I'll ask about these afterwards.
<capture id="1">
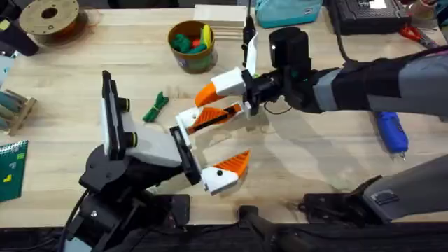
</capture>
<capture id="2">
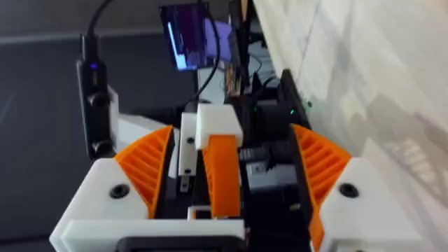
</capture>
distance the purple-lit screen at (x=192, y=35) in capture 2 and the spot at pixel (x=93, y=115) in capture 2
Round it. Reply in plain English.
Measured point to point, the purple-lit screen at (x=192, y=35) in capture 2 and the spot at pixel (x=93, y=115) in capture 2 are 2.0 metres apart.
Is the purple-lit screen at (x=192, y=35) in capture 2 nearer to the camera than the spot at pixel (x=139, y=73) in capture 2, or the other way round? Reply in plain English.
Measured from the camera, the closer of the spot at pixel (x=139, y=73) in capture 2 and the purple-lit screen at (x=192, y=35) in capture 2 is the purple-lit screen at (x=192, y=35) in capture 2.
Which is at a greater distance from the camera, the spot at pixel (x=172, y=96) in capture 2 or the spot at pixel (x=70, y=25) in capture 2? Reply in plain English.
Given the spot at pixel (x=172, y=96) in capture 2 and the spot at pixel (x=70, y=25) in capture 2, the farther one from the lens is the spot at pixel (x=70, y=25) in capture 2.
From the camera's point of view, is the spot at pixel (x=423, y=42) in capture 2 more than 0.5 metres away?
nope
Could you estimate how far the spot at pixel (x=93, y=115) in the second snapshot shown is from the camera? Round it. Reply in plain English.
From where the picture was taken, the spot at pixel (x=93, y=115) in the second snapshot shown is about 0.3 metres away.
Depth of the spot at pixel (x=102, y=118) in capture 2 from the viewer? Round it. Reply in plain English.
As far as I can tell, the spot at pixel (x=102, y=118) in capture 2 is 0.3 metres from the camera.
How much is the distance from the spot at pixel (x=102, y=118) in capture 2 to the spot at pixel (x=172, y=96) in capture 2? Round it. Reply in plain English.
The actual distance between the spot at pixel (x=102, y=118) in capture 2 and the spot at pixel (x=172, y=96) in capture 2 is close to 2.7 metres.
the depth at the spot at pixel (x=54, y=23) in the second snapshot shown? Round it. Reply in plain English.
The z-distance from the camera to the spot at pixel (x=54, y=23) in the second snapshot shown is 3.4 metres.
